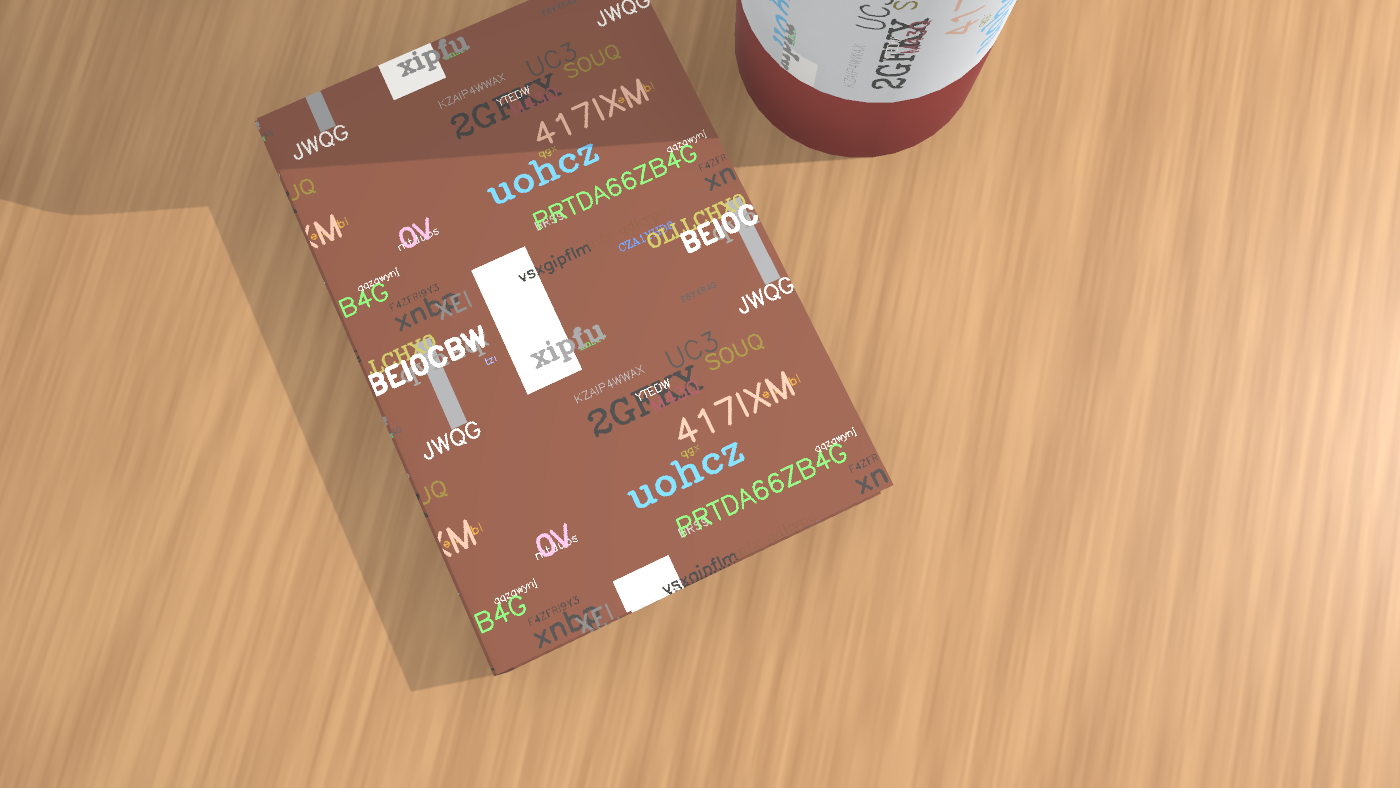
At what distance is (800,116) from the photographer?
0.348 metres

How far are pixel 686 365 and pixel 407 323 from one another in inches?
3.06

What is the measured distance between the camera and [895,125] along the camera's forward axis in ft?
1.124

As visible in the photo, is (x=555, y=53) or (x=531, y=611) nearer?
(x=531, y=611)

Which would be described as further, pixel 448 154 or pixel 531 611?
pixel 448 154

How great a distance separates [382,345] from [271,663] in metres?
0.096

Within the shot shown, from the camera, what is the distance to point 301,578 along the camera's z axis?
34.3cm

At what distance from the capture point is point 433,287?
13.11 inches

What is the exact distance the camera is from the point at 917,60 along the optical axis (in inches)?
11.88

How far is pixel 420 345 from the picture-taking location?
1.082 ft

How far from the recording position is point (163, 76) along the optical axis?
1.216ft

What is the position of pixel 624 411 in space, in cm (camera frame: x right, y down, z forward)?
(-2.1, 0.5, 32.6)

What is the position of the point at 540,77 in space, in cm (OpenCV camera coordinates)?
(-4.6, -9.1, 34.4)

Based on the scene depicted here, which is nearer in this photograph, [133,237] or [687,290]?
[687,290]

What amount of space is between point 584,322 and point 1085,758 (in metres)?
0.184

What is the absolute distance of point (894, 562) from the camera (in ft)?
1.124

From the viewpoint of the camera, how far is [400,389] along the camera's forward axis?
328 millimetres

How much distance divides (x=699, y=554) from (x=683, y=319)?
64 mm

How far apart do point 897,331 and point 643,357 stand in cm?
7.9

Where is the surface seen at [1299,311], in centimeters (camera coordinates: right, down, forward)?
(17.7, -2.4, 35.5)

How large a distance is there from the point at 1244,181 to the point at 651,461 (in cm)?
20.0
